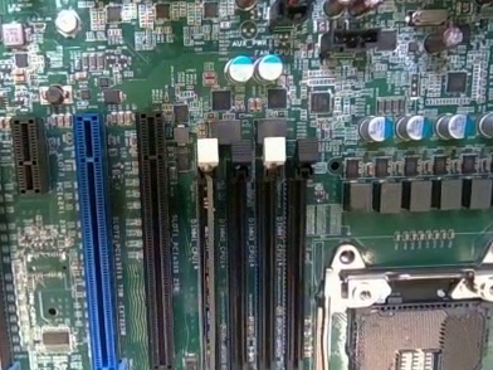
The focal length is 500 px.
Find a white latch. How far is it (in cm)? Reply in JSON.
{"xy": [208, 154], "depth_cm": 15.3}
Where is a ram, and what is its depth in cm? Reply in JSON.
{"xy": [208, 273], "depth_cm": 17.6}
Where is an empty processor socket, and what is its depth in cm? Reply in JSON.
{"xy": [419, 368], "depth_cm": 18.6}
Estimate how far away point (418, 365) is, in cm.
18.6
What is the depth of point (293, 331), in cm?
18.2
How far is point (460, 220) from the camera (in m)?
0.175
